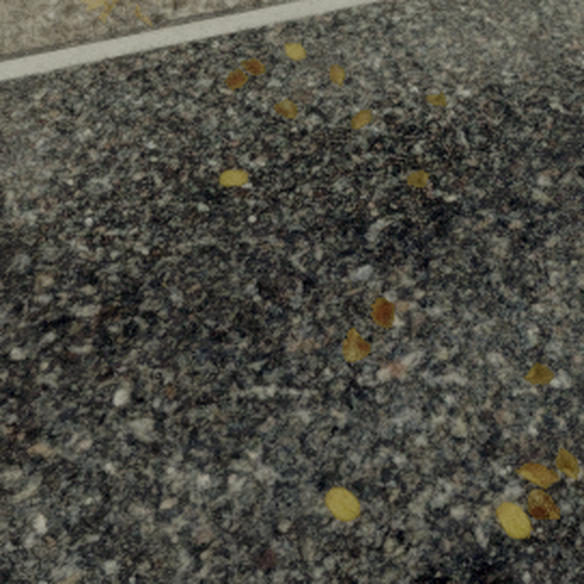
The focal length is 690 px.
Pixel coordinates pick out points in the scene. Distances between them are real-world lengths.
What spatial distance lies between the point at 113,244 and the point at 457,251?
66.0 inches

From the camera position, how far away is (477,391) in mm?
3047

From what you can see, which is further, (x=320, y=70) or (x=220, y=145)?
(x=320, y=70)

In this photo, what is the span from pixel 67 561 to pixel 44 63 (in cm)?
268

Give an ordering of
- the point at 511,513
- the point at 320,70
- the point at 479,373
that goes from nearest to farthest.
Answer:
1. the point at 511,513
2. the point at 479,373
3. the point at 320,70

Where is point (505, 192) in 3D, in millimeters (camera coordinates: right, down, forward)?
(1144, -534, 3511)

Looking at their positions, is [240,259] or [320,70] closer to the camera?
[240,259]

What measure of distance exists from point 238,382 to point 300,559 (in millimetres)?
749

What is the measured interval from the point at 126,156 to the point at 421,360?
1.87 metres

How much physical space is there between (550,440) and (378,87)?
2152 mm

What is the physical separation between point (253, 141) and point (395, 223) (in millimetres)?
913

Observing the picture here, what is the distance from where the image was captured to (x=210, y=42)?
13.5ft

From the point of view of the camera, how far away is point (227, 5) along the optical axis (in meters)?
4.43

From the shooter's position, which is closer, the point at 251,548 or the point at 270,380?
the point at 251,548

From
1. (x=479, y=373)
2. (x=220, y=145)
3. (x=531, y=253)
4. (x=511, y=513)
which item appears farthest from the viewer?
(x=220, y=145)

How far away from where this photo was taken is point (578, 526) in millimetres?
2790

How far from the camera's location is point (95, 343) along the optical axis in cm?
323

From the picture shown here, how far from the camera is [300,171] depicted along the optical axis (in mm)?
3622

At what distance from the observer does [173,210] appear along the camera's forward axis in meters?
3.54

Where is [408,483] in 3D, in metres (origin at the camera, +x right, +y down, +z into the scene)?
(0.49, 0.77, 2.90)

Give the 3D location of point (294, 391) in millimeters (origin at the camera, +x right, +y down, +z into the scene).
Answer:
(31, 409, 3083)

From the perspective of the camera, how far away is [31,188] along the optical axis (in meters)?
3.63

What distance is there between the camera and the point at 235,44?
161 inches
